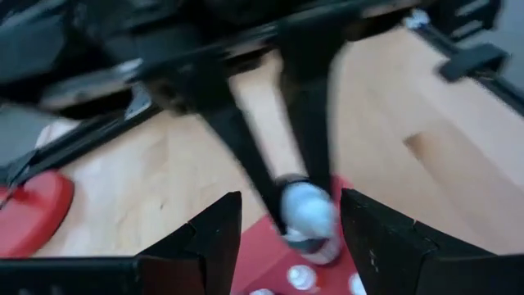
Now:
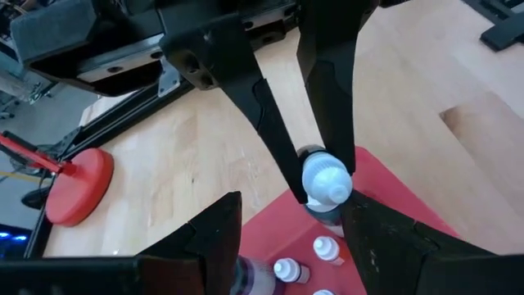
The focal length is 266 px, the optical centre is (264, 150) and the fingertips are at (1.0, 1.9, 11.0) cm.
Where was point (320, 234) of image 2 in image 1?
[295, 264]
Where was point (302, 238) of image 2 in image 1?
[276, 269]
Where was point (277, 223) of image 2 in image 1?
[250, 252]
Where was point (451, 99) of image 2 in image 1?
[414, 126]
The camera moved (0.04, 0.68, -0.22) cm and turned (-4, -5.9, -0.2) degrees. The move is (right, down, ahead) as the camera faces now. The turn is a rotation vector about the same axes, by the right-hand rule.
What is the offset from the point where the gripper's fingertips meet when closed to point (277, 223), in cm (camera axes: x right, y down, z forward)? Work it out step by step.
In image 1: (250, 252)
Lens distortion: small
With the camera's turn undone = (250, 252) rotated by (4, 5.9, 0.2) degrees = (277, 231)
Shift in y = 231 - 223 = 8 px, too small to triangulate
Depth by eye ≈ 21.9 cm
Right of the camera = (x - centre x) · depth / focal length = (277 - 264) · 21.9 / 266 = 1.1 cm
Down from the camera = (y - centre y) · depth / focal length = (223 - 150) · 21.9 / 266 = 6.0 cm
From the fingertips = (right, down, depth) - fingertips = (1.1, 6.0, 21.9) - (1.0, 1.9, 11.0) = (0.1, 4.1, 10.9) cm
Between the fingers? no
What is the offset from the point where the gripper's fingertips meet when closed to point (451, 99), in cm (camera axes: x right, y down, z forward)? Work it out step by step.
In image 1: (414, 126)
Lens distortion: small
With the camera's turn undone = (414, 126) rotated by (4, 5.9, 0.2) degrees = (454, 105)
Shift in y = 105 - 99 = 6 px, too small to triangulate
Depth by eye ≈ 25.3 cm
Right of the camera ≈ 18.1 cm
Down from the camera ≈ -4.9 cm
From the fingertips = (right, down, depth) - fingertips = (18.1, -4.9, 25.3) - (1.0, 1.9, 11.0) = (17.1, -6.8, 14.3) cm
Between the fingers? no
